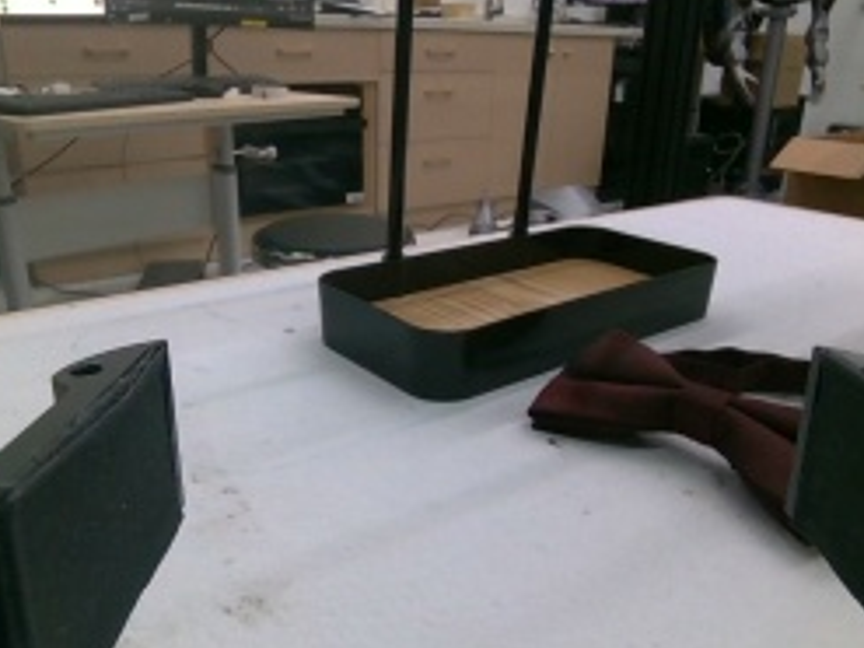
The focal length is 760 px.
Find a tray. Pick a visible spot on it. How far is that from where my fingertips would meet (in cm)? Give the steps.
Where the fingertips would meet: pixel (474, 397), depth: about 11.4 cm
Tray: pixel (432, 338), depth: about 29.4 cm
Ahead = object depth - fingertip depth = 29.4 - 11.4 = 18.0 cm
Right of the fingertips: about -0.1 cm
Down from the fingertips: about -1.1 cm
Total distance = sqrt(ahead^2 + right^2 + down^2) = sqrt(18.0^2 + (-0.1)^2 + (-1.1)^2) = 18.0 cm
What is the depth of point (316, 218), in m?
1.57
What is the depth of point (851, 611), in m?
0.20
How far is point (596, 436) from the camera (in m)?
0.28
